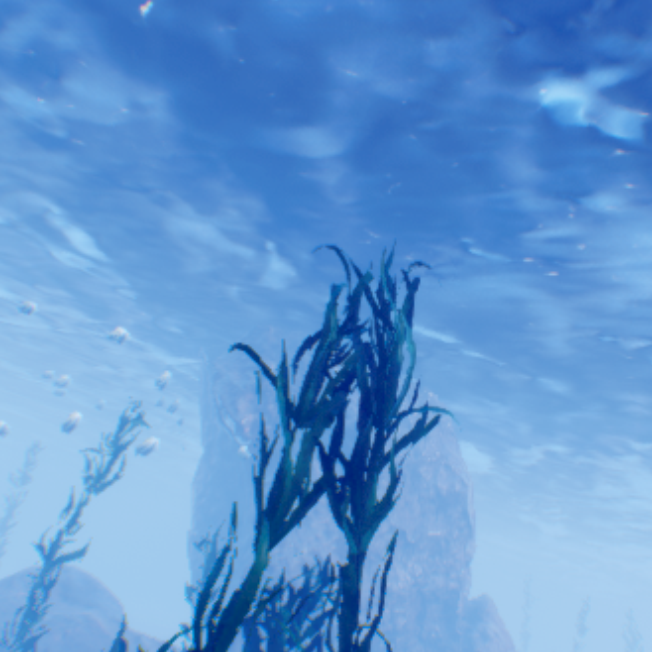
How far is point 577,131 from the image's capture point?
10.3m

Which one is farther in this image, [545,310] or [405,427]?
[405,427]

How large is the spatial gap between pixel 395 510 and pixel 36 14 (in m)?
16.3

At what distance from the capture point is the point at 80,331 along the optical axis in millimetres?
28965

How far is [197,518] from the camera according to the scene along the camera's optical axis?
2593 centimetres

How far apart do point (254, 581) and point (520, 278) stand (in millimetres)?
12140

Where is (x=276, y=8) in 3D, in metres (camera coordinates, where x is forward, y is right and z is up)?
(10.13, -0.66, 4.82)

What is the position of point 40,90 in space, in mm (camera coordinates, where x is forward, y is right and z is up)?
(13904, -5547, 4675)

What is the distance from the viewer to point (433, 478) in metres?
22.1

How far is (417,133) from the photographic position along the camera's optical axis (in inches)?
456

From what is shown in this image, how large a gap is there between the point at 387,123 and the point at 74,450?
65.9m

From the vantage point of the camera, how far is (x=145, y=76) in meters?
12.5

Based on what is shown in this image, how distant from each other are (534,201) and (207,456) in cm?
1801

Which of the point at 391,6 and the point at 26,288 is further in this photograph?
the point at 26,288

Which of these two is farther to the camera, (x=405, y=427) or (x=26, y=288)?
(x=26, y=288)

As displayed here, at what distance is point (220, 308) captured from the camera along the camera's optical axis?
22.0m

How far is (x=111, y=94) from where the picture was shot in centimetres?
1331

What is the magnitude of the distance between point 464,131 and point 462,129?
0.05m

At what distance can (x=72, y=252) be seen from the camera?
2117 cm

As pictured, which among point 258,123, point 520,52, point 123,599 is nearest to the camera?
point 520,52

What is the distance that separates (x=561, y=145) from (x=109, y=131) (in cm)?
944

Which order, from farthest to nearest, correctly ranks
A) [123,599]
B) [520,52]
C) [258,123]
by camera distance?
[123,599] → [258,123] → [520,52]

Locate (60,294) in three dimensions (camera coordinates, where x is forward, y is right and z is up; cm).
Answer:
(2511, -950, 108)
